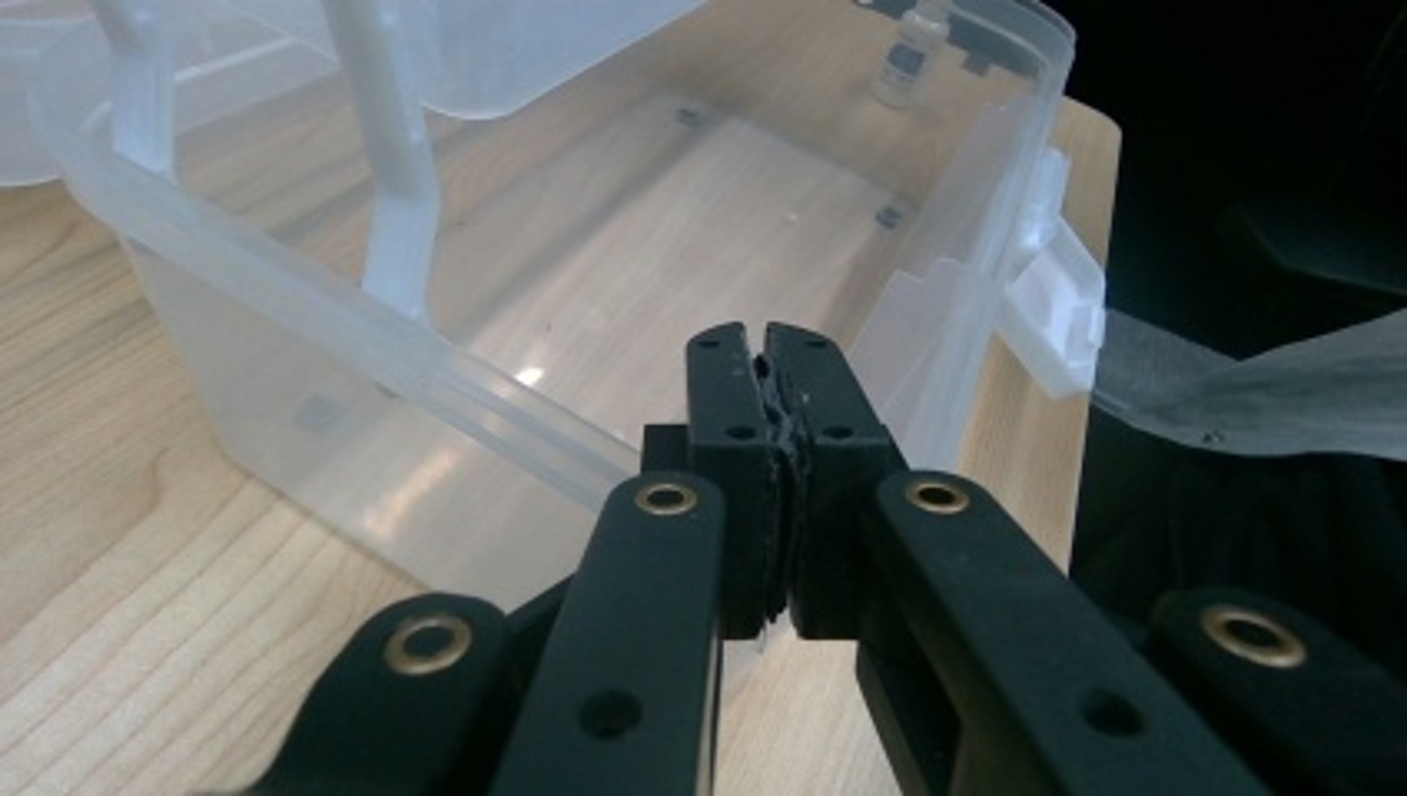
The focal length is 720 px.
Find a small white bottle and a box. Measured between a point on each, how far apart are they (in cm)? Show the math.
Small white bottle: at (907, 67), depth: about 37.8 cm
Box: at (695, 187), depth: about 34.5 cm
Gap in the image plane: about 13.4 cm
Depth gap = 37.8 - 34.5 = 3.3 cm
Distance = sqrt(gap in the image plane^2 + depth gap^2) = sqrt(13.4^2 + 3.3^2) = 13.8 cm
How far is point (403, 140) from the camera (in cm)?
11.8
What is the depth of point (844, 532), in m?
0.09
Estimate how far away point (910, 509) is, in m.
0.07
